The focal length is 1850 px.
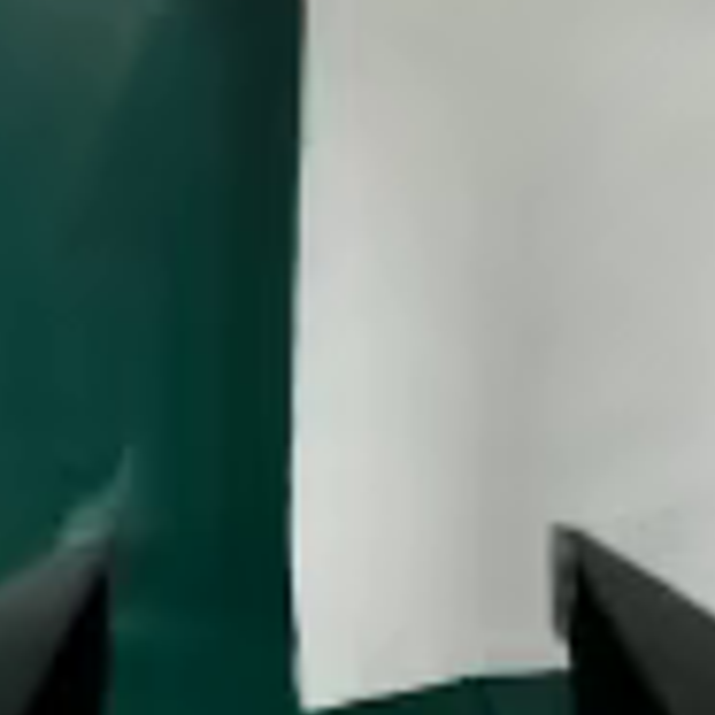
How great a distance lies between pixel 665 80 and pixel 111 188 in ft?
0.233

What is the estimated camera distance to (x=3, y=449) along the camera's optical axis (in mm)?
256

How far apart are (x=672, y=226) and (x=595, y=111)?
0.065 feet

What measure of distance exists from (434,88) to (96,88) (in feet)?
0.137

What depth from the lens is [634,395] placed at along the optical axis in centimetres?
25.4

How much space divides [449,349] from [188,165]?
44 millimetres

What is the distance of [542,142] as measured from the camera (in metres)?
0.233

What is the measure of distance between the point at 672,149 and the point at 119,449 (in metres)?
0.086

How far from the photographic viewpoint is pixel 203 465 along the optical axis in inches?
10.16

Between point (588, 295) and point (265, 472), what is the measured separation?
52 millimetres

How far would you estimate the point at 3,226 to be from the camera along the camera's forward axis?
23.7 centimetres

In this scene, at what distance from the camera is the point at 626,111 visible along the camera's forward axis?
0.758 ft

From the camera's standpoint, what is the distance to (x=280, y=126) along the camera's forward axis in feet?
0.757

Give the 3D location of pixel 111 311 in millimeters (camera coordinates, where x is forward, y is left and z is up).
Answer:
(244, 32, 6)

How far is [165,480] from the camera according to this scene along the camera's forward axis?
0.259 metres

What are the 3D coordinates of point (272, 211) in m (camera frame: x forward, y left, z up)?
(0.237, 0.011, 0.019)

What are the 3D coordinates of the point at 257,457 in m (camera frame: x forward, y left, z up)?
(0.257, 0.014, -0.014)

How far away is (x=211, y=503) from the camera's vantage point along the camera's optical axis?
0.262 m
